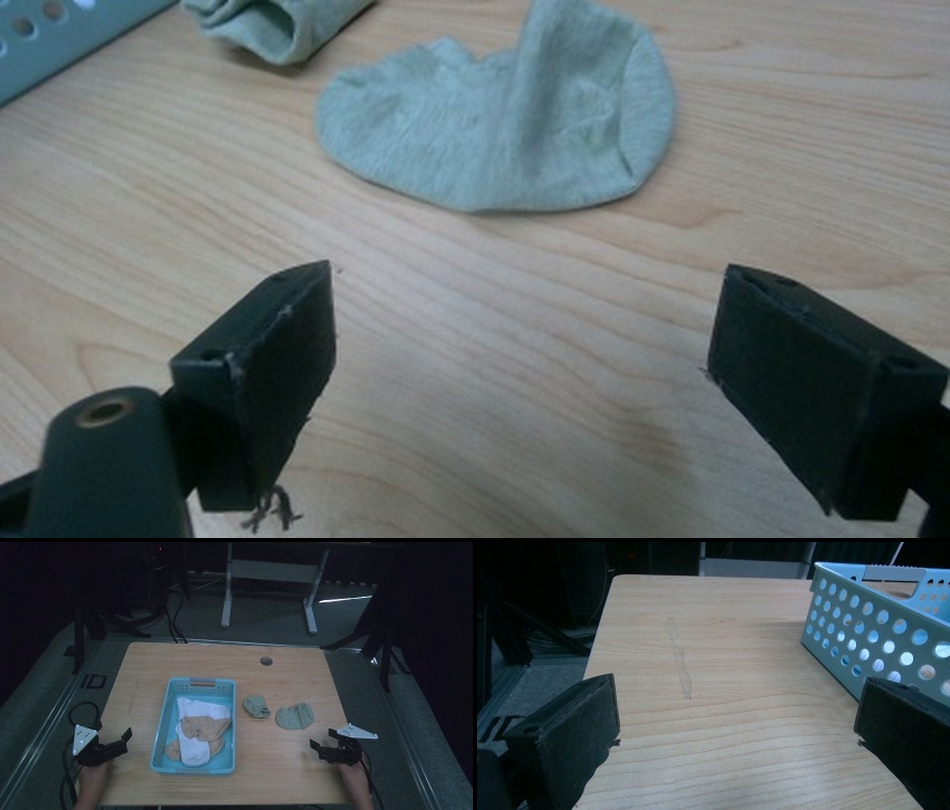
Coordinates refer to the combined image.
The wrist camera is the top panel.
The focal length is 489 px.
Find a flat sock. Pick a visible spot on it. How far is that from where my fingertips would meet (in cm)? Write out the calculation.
Where the fingertips would meet: at (512, 297), depth ~ 11.2 cm
Flat sock: at (510, 117), depth ~ 15.6 cm
Forward = object depth - fingertip depth = 15.6 - 11.2 = 4.4 cm
Right of the fingertips ~ 0.3 cm
Down from the fingertips ~ -5.5 cm
Distance = sqrt(forward**2 + right**2 + down**2) = sqrt(4.4**2 + 0.3**2 + (-5.5)**2) = 7.0 cm
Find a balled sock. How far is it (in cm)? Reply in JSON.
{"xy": [276, 26], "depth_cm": 20.9}
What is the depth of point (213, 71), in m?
0.226
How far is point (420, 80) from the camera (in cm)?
19.1
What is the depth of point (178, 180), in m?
0.182
